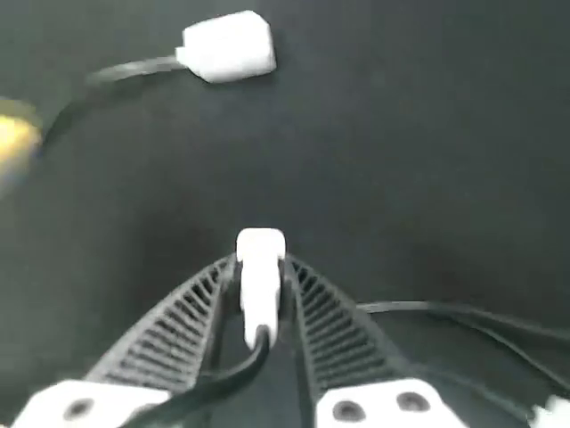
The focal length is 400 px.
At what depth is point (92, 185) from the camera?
26.8cm

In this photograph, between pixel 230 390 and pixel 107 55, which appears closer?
pixel 230 390

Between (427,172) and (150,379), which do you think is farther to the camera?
(427,172)

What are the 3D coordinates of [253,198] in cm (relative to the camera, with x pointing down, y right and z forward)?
(-0.6, -1.7, 25.1)

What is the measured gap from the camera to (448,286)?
0.743 feet

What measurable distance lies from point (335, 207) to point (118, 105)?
6.44 inches

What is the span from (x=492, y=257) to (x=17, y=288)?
29.1 cm

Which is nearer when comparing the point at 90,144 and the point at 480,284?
the point at 480,284

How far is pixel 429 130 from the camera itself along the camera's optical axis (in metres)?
0.246

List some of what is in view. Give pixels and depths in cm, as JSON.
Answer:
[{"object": "socket", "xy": [227, 45], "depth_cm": 25.7}, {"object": "small white plug", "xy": [260, 281], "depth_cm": 12.2}]

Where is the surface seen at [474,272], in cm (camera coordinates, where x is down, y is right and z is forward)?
(3.6, 10.8, 22.6)

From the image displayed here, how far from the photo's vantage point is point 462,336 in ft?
0.725

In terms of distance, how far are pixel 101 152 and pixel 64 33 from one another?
10.1 cm

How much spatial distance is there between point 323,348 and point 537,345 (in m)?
0.182

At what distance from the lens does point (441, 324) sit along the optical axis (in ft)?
0.733

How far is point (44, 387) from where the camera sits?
24.5cm

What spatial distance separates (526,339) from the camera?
0.217m

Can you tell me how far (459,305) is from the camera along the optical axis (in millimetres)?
224
